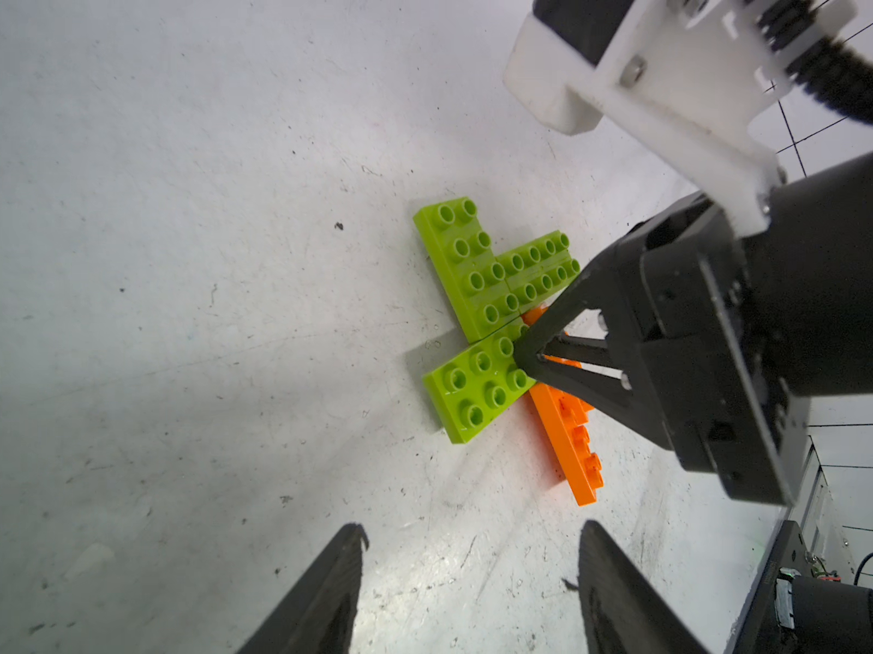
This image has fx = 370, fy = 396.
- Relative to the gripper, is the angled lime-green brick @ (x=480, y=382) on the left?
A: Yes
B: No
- B
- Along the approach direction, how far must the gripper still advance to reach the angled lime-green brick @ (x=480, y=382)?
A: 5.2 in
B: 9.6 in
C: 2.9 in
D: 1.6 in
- C
